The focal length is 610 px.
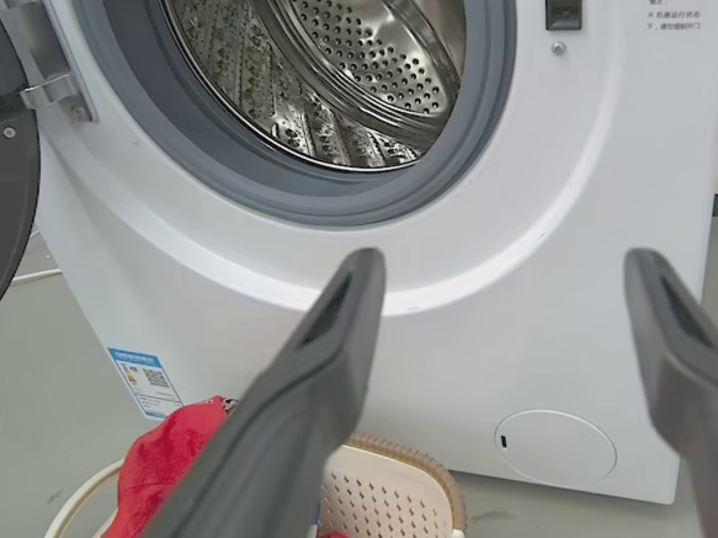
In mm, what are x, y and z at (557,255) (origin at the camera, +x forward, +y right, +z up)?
(428, 143, 10)

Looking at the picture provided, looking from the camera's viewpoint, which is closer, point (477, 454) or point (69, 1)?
point (69, 1)

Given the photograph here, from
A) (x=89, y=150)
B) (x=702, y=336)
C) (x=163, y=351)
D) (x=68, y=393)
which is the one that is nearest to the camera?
(x=702, y=336)

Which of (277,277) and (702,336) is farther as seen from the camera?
(277,277)

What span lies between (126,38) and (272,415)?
51.3 cm

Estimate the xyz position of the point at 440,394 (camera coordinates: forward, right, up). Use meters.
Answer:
(0.573, 0.075, -0.117)

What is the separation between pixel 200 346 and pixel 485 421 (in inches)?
11.84

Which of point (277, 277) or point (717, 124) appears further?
point (277, 277)

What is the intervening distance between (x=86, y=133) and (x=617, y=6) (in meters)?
0.462

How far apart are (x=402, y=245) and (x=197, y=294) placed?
0.221m

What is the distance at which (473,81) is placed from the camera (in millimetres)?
398

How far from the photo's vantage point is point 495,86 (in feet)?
1.290

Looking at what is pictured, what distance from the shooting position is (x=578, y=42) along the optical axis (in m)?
0.353

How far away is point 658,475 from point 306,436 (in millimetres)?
553

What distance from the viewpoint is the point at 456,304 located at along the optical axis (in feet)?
1.631

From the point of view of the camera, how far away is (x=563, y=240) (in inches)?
16.45

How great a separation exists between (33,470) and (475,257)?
648 millimetres

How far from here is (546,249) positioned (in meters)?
0.428

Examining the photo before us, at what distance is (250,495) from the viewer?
0.074 meters

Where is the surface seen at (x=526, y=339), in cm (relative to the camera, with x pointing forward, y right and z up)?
(48.8, 13.5, -5.8)

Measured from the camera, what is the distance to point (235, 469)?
7.6cm

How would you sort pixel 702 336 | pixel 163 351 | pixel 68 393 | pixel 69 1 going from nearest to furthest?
pixel 702 336 → pixel 69 1 → pixel 163 351 → pixel 68 393

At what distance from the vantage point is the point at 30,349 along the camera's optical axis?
106.6 centimetres
